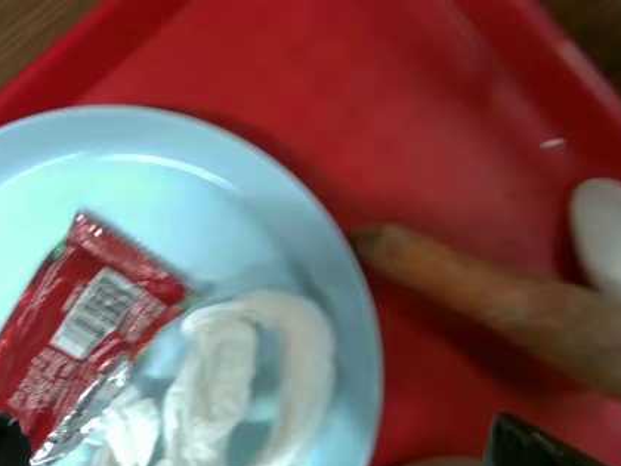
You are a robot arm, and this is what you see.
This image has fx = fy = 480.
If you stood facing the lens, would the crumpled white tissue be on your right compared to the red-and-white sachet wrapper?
No.
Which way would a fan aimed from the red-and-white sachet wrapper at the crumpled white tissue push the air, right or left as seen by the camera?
Right.
